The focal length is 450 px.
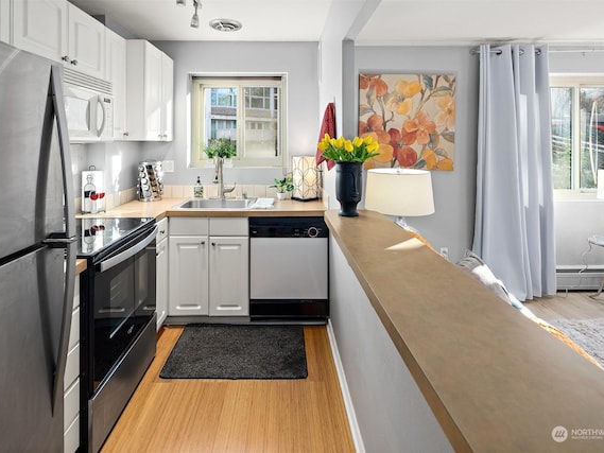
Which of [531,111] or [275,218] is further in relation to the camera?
[531,111]

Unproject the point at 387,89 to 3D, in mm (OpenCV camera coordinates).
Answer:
(763, -1218, 4059)

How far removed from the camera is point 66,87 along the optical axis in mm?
2372

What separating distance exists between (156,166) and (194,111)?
26.6 inches

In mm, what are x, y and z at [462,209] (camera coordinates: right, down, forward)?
(1479, -157, 4233)

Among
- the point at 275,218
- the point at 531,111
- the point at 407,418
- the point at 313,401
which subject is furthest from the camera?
the point at 531,111

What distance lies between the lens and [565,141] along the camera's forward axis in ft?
15.0

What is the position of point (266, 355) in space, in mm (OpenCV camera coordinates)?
(-229, 843, 2950)

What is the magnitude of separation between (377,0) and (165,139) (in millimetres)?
2448

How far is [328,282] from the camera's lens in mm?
3440

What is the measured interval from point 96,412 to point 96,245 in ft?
2.38

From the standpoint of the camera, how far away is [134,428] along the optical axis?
7.06 ft

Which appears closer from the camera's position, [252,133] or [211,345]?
[211,345]

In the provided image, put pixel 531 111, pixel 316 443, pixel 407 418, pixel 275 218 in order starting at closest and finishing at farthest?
pixel 407 418, pixel 316 443, pixel 275 218, pixel 531 111

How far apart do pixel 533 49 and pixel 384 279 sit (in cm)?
371

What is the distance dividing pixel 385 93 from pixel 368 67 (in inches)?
11.4

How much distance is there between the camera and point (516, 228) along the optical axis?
4056 mm

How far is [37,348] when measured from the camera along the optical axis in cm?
137

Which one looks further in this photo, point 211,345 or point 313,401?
point 211,345

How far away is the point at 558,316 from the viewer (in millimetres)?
3758

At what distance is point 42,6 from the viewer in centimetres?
212

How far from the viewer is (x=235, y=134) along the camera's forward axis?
14.2 ft

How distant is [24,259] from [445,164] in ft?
11.8
